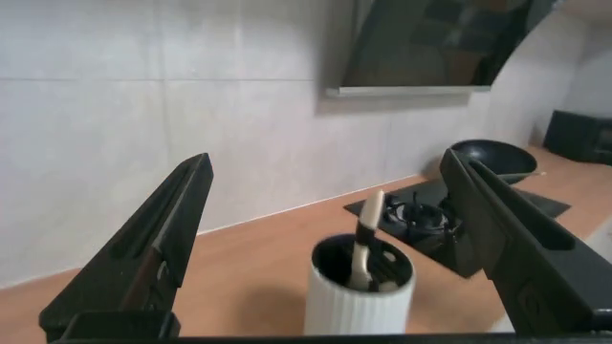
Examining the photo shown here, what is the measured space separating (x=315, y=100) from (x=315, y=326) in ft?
2.039

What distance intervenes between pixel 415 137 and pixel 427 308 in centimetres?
79.3

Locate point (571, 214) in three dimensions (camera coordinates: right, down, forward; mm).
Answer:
(855, 124, 982)

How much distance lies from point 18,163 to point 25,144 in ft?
0.115

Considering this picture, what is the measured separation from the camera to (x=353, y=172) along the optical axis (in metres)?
1.077

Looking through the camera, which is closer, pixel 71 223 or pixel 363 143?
pixel 71 223

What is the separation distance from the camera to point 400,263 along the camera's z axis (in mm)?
402

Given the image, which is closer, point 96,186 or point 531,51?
point 96,186

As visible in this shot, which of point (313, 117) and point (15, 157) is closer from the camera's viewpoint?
point (15, 157)

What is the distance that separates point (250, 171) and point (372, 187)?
528 mm

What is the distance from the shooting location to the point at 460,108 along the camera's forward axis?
131.0 centimetres

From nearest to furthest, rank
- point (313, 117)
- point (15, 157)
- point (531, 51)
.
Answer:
point (15, 157) < point (313, 117) < point (531, 51)

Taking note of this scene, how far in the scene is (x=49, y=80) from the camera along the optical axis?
0.511m

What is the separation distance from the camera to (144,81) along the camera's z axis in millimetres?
596

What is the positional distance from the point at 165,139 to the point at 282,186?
0.351 m

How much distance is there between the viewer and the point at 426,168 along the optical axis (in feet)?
4.537

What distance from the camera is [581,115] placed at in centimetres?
150.6

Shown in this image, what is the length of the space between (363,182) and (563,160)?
115.6cm

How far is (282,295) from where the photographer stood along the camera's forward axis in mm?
587

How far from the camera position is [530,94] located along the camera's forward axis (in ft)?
5.301

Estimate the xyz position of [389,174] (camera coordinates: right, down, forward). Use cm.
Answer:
(33.4, -0.6, 122.2)

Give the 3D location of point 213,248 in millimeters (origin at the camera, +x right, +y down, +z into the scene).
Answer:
(-208, 168, 714)

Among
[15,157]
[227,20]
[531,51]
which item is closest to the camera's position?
[15,157]
